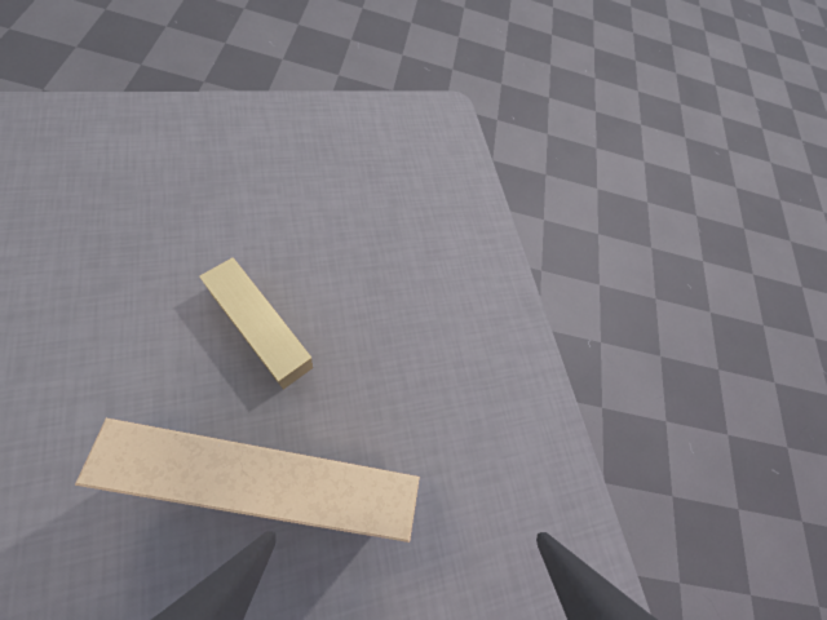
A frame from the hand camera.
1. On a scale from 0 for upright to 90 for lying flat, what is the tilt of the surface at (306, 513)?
90 degrees
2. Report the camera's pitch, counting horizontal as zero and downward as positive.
65 degrees
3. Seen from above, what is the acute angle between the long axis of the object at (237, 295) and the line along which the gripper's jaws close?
49 degrees
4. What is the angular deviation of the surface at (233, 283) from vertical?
90 degrees
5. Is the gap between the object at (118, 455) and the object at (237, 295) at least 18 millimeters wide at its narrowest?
Yes
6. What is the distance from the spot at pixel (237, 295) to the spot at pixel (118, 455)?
98 millimeters
